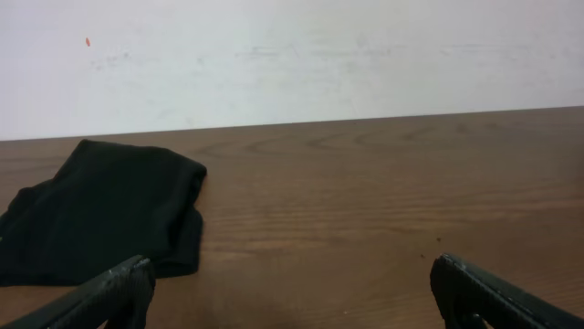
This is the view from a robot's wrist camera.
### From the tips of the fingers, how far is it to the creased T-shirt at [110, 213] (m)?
0.309

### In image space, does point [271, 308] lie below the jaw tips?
yes

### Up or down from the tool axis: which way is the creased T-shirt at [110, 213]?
down

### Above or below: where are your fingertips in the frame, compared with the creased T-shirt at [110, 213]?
below

